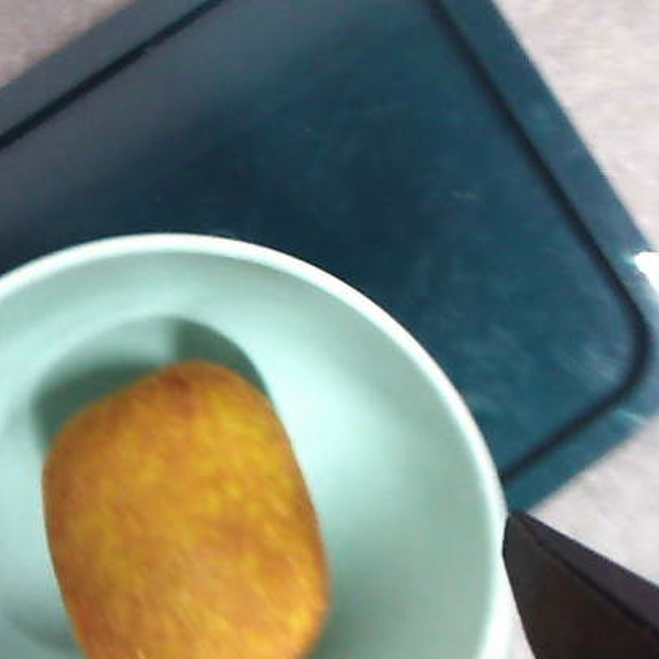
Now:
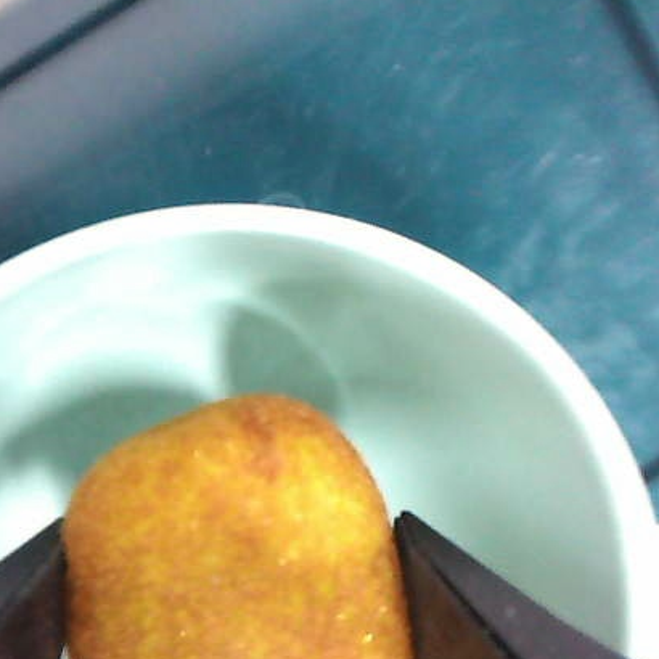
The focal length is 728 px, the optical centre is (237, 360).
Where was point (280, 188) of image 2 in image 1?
[218, 226]
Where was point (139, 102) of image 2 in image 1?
[102, 161]
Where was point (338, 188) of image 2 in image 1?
[265, 224]
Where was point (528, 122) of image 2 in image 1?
[415, 168]
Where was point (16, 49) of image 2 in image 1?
[4, 123]
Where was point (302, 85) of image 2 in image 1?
[233, 145]
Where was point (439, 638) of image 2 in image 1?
on the gripper
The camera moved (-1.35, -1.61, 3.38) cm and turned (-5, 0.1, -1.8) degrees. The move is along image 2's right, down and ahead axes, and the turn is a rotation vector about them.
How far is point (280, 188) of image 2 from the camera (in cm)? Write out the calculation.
Match in image 1: (218, 226)
Lens distortion: small
Without the rotation = (218, 226) rotated by (5, -0.1, 1.8) degrees = (222, 159)
Parallax in x = 222 − 280 = -58 px
Pixels from centre = 222 − 237 = -15 px
Depth = (focal length × move right − pixels from centre × move ahead) ÷ parallax = (728 × (-1.35) − (-15) × 3.38) ÷ (-58) = (-982.8 − (-50.7)) ÷ (-58) = -932.1 ÷ (-58) = 16.1 cm
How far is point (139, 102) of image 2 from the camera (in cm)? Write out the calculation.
Match in image 1: (102, 161)
Lens distortion: small
Without the rotation = (102, 161) rotated by (5, -0.1, 1.8) degrees = (104, 86)
Parallax in x = 104 − 139 = -35 px
Pixels from centre = 104 − 237 = -133 px
Depth = (focal length × move right − pixels from centre × move ahead) ÷ parallax = (728 × (-1.35) − (-133) × 3.38) ÷ (-35) = (-982.8 − (-449.54)) ÷ (-35) = -533.26 ÷ (-35) = 15.2 cm
